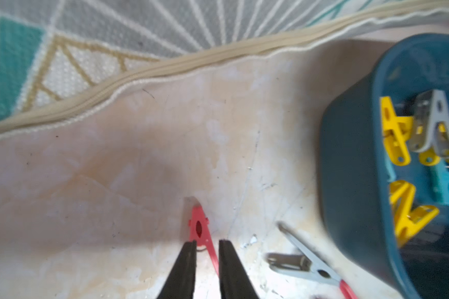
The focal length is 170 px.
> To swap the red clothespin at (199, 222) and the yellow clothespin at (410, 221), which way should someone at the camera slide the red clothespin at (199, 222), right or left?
right
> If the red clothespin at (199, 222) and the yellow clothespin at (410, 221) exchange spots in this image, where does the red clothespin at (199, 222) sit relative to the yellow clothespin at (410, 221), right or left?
right
